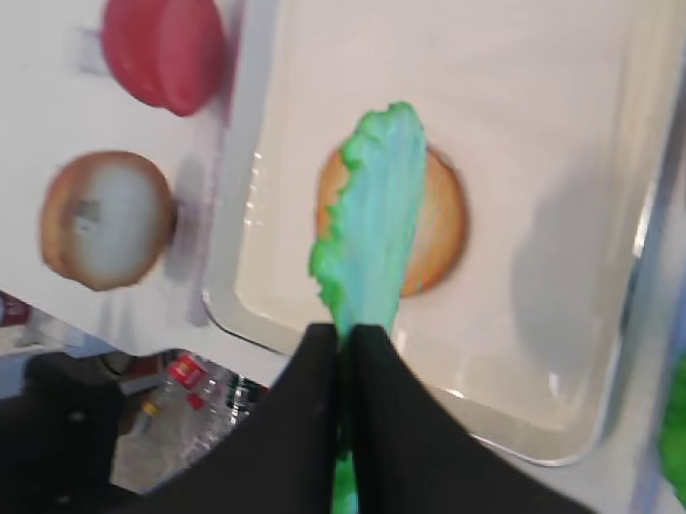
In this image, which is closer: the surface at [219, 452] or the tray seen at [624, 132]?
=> surface at [219, 452]
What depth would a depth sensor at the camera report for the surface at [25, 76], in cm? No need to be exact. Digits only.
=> 52
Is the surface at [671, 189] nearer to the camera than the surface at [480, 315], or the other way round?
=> surface at [671, 189]
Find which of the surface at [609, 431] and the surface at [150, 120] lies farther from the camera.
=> surface at [150, 120]
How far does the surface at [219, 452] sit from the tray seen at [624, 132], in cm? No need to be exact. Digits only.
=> 28
